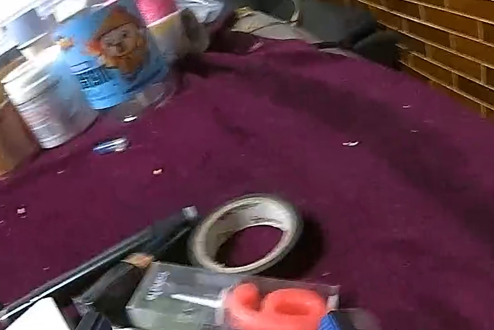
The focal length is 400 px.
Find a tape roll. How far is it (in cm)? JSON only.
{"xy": [257, 209], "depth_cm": 22.0}
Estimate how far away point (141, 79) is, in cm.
39.7
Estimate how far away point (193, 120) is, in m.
0.359
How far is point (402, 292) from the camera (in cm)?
16.1
